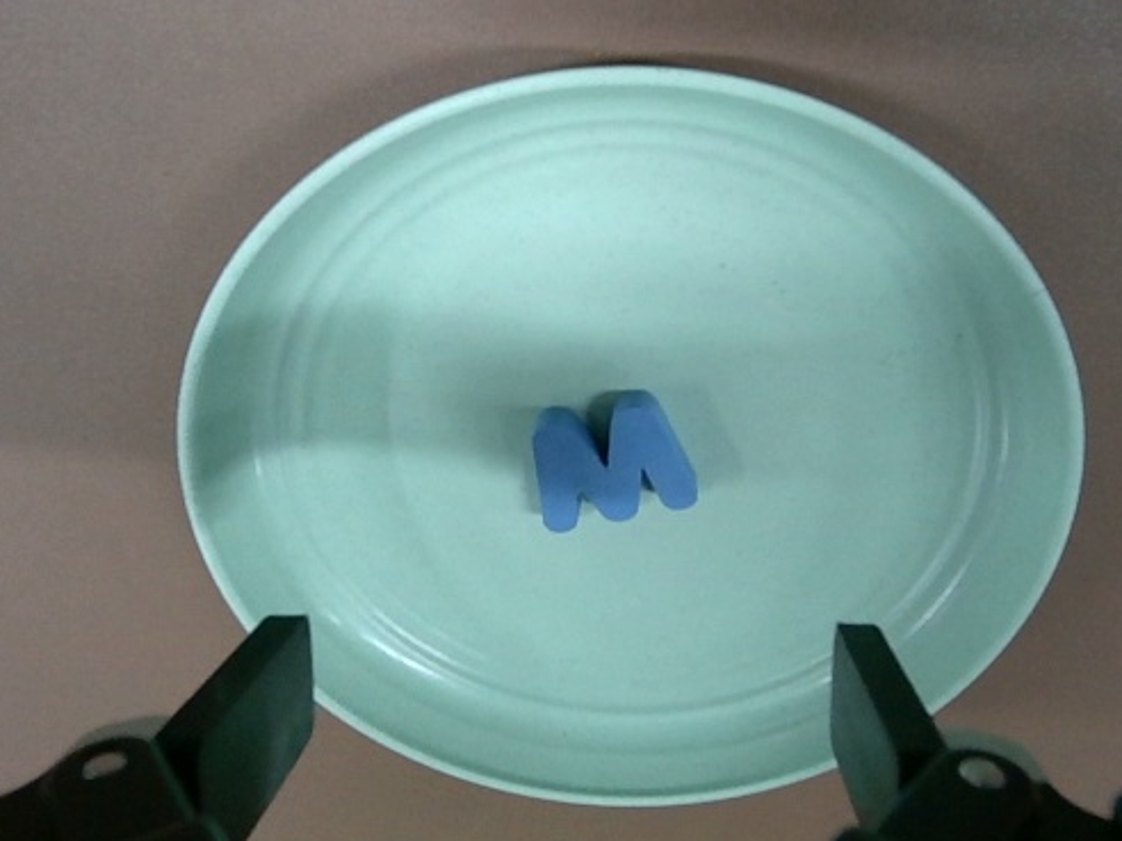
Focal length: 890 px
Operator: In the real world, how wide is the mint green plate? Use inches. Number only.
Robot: 7.6
